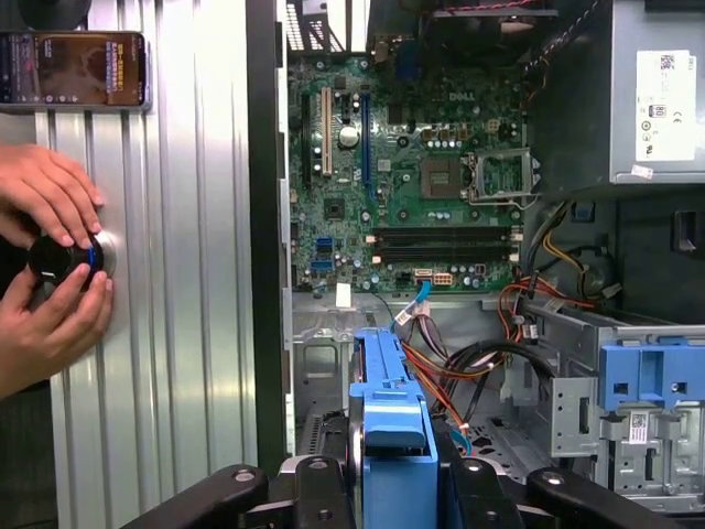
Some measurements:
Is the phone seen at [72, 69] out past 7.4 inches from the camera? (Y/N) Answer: Y
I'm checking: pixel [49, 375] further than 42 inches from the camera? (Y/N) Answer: N
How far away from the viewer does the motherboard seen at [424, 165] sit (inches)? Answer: 17.6
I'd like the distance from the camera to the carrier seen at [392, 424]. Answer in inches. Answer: 4.7
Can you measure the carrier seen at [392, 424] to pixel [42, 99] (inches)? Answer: 20.5
